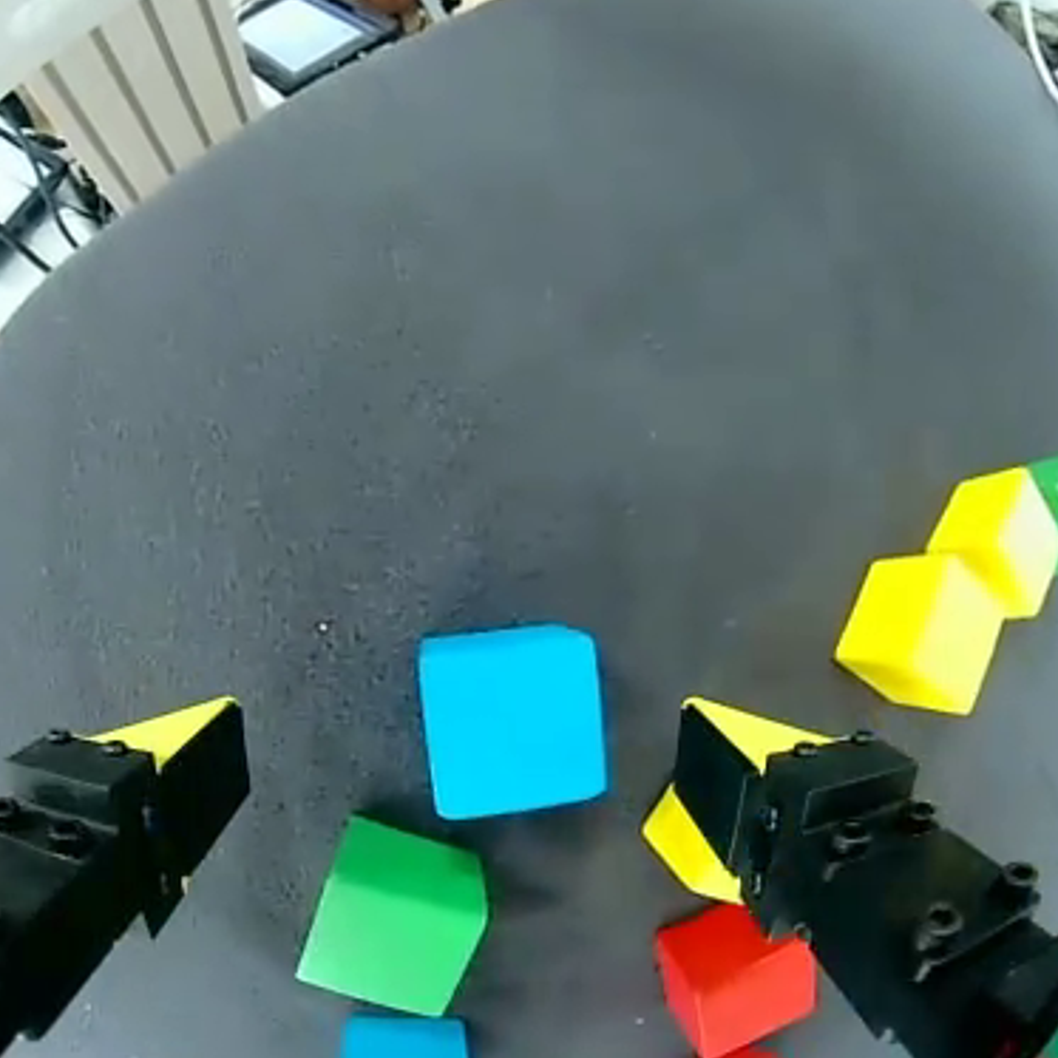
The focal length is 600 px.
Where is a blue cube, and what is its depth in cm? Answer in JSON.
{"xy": [511, 719], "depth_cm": 9.3}
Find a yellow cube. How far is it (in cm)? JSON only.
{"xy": [682, 841], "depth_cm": 10.4}
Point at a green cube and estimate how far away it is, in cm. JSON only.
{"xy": [392, 914], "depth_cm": 8.6}
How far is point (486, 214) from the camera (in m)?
0.14
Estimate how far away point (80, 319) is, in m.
0.13
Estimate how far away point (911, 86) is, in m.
0.17
